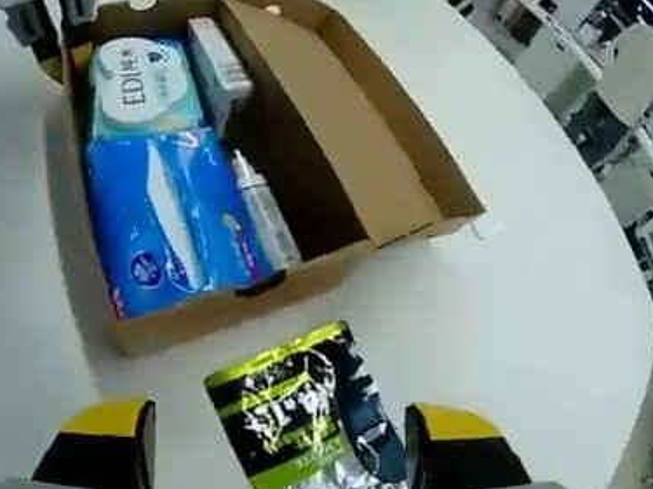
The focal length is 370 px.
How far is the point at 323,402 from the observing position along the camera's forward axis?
0.25 meters

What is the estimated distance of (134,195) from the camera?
0.20m

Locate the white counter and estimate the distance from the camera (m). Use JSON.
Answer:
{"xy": [523, 324], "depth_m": 0.383}

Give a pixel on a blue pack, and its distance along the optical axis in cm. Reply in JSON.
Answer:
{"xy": [159, 214], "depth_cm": 20.4}

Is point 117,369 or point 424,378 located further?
point 424,378

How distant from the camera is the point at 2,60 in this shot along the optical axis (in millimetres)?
254

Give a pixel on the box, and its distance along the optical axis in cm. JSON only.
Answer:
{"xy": [260, 157], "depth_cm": 29.9}

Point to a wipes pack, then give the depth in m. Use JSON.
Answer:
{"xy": [141, 84], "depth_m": 0.240}

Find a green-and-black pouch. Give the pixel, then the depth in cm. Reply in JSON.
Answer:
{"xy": [309, 430], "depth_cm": 24.0}

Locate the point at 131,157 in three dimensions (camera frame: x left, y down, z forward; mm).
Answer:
(129, -59, 216)

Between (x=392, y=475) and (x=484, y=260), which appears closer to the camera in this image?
(x=392, y=475)

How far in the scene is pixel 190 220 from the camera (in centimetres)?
21.2

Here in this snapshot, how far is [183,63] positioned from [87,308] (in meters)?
0.22

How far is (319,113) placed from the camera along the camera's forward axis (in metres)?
0.27

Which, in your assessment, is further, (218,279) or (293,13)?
(293,13)

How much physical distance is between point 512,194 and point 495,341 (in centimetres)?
24.4

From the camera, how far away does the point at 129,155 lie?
0.22 metres

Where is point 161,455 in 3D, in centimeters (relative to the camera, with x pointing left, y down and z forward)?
(10.2, 13.9, 19.2)

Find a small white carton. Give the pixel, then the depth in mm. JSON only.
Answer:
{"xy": [218, 58], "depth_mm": 277}

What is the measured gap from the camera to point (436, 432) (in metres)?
0.09

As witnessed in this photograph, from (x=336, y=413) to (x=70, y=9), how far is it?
0.38 metres

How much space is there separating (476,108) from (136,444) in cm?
65.2

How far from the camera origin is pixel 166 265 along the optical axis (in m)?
0.19
